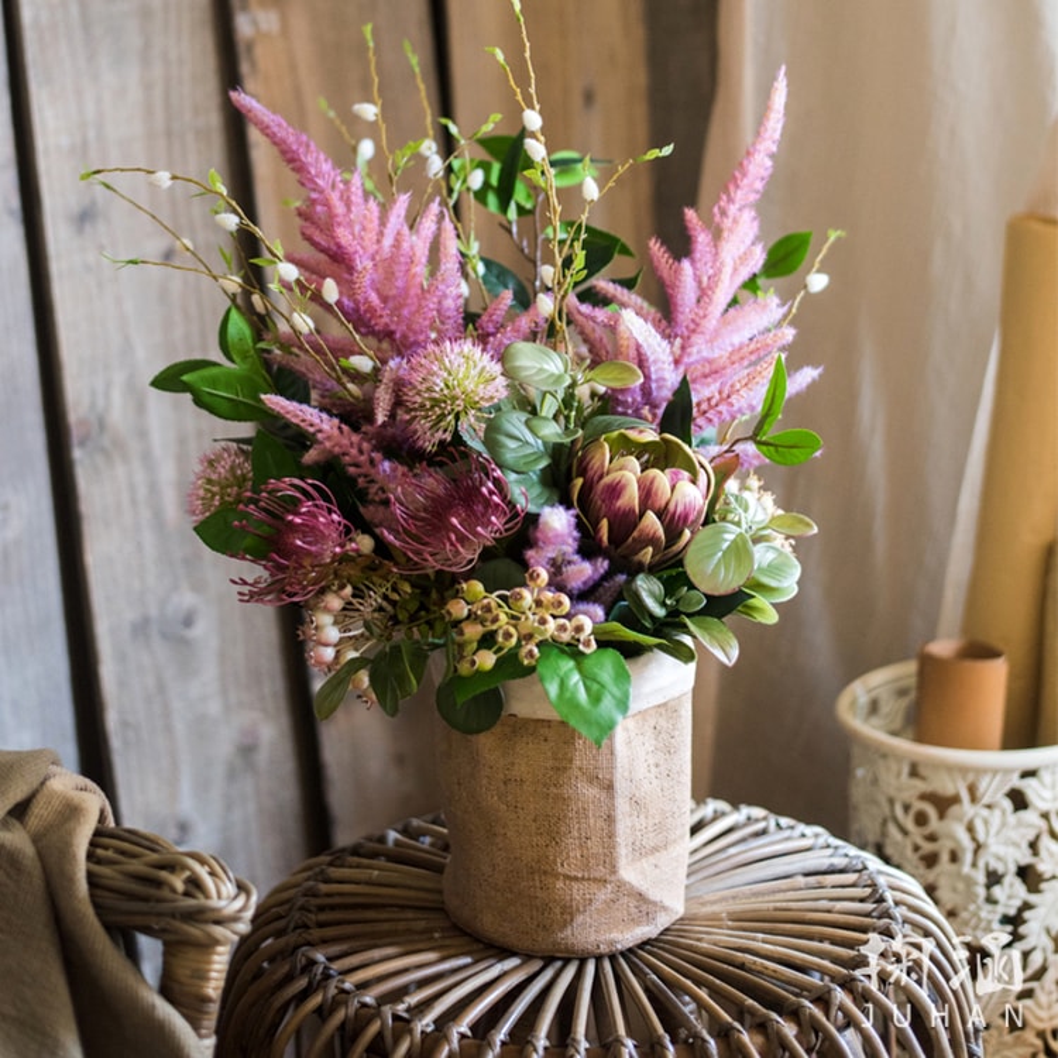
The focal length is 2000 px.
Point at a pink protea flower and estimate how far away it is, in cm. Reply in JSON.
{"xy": [450, 515], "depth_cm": 107.9}
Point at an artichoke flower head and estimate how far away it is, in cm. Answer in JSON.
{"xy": [641, 495], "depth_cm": 109.1}
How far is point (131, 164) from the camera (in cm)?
161.3
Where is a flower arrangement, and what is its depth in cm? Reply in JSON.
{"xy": [497, 418], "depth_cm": 109.5}
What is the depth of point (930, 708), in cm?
149.8
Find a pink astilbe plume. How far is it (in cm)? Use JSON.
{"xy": [703, 306], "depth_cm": 115.3}
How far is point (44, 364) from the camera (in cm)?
161.3
